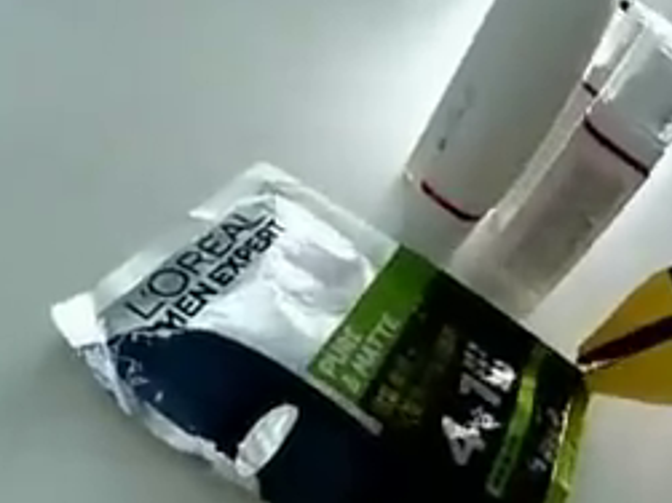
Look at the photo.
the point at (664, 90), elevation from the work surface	4.2 inches
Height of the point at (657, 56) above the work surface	4.5 inches
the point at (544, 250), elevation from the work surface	1.4 inches
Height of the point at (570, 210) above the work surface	2.1 inches
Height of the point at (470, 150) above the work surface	2.2 inches
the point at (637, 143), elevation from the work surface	3.4 inches
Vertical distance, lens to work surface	5.3 inches
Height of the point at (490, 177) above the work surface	1.9 inches
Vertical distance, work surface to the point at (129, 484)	0.0 inches
